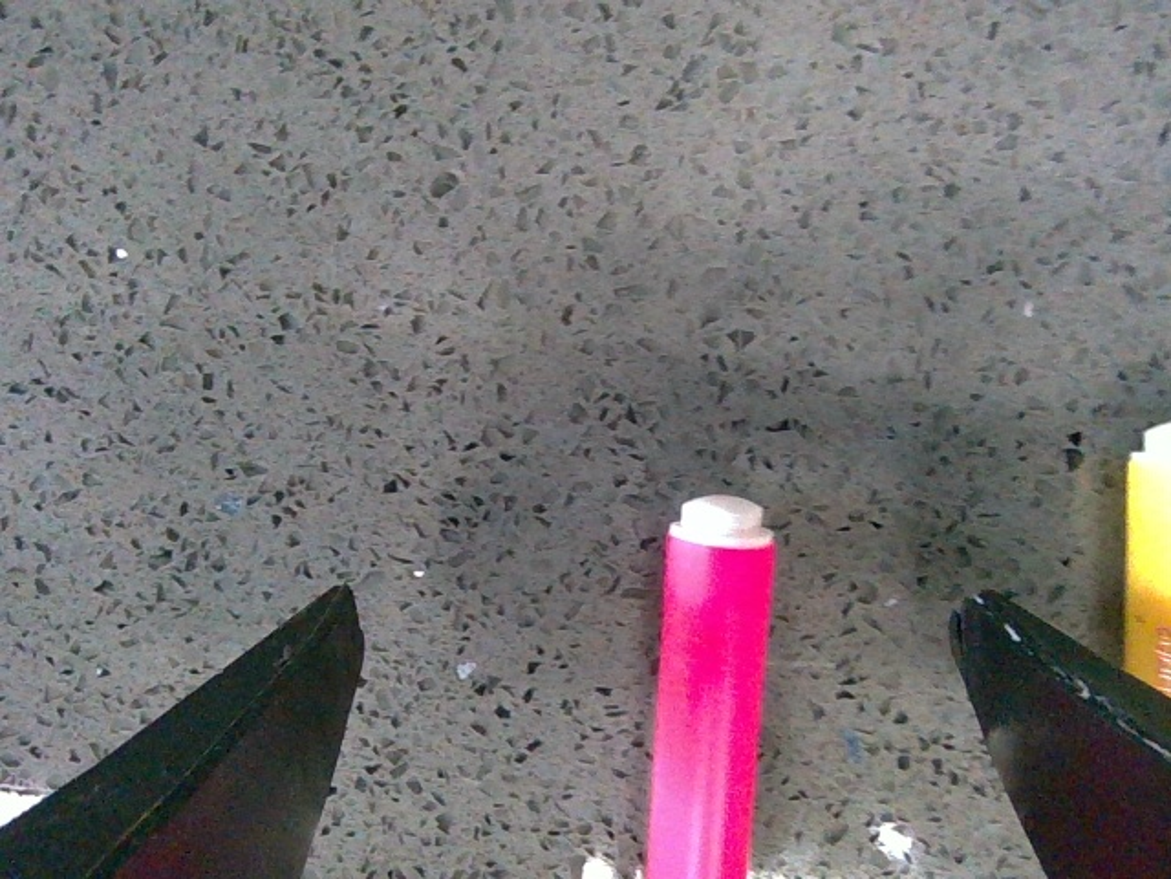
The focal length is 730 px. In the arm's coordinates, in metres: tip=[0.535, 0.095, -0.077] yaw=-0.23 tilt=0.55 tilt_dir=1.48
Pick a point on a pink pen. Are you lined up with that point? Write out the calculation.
Pink pen: at (712, 696)
Spot straight below the gripper: (643, 595)
Offset right in the picture ≈ 0.010 m
Offset up in the picture ≈ -0.012 m
Picture right, in the arm's axes = (cos(yaw), sin(yaw)) = (cos(-0.23), sin(-0.23)) = (0.974, -0.228)
Picture up, in the arm's axes = (-sin(yaw), cos(yaw)) = (0.228, 0.974)
Move = offset right × picture right + offset up × picture up = 0.010 × (0.974, -0.228) + (-0.012) × (0.228, 0.974) = (0.007, -0.014) m
New position = tip + move = (0.535, 0.095) + (0.007, -0.014) = (0.542, 0.081) m
Length of the move = √(0.007² + (-0.014)²) = 0.016 m
Lined up (within 0.02 m)? 0.016 < 0.02, so yes
